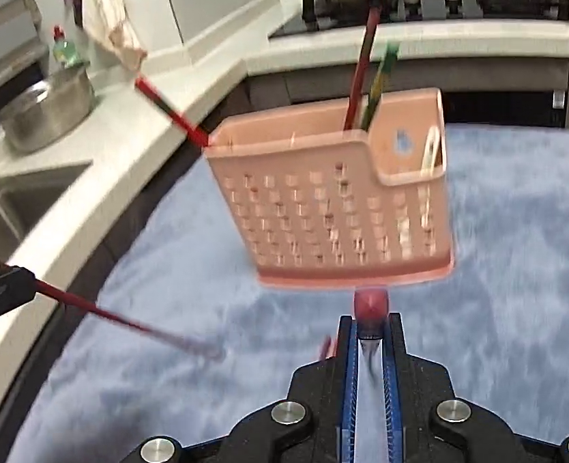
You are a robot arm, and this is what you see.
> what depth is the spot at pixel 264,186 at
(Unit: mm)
329 millimeters, roughly.
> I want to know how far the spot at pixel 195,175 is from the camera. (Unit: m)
I'd estimate 0.626 meters.
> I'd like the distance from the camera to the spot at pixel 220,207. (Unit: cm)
I'd say 52.6 centimeters.
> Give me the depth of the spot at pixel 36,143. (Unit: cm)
Maybe 81.1 centimeters.
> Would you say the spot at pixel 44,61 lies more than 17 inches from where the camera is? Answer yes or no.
Yes.
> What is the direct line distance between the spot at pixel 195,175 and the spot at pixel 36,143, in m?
0.477 meters
